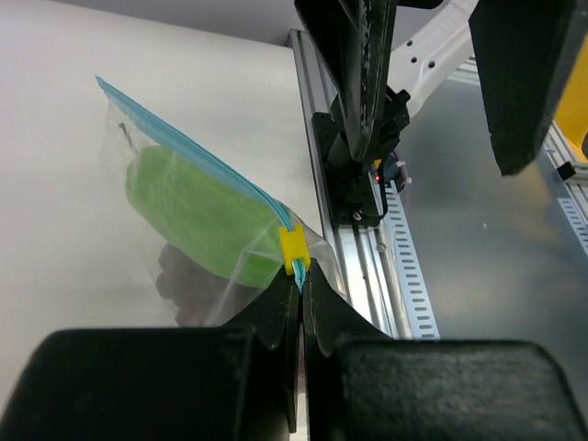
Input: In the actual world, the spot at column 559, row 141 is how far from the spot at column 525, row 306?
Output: 45cm
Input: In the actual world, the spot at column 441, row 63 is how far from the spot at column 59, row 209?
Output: 44cm
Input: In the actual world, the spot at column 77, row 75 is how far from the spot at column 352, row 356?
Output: 57cm
